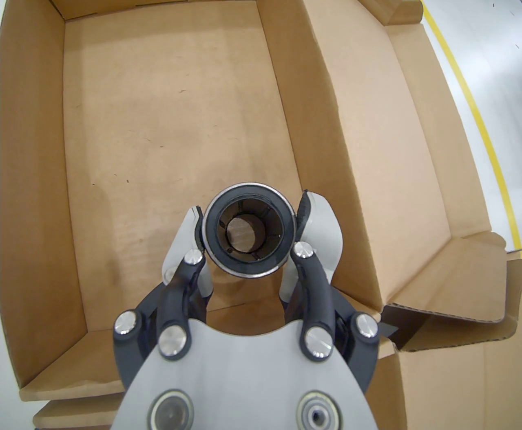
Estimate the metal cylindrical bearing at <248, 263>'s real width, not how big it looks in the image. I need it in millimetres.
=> 49 millimetres
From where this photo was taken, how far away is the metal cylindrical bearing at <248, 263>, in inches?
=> 4.0 inches
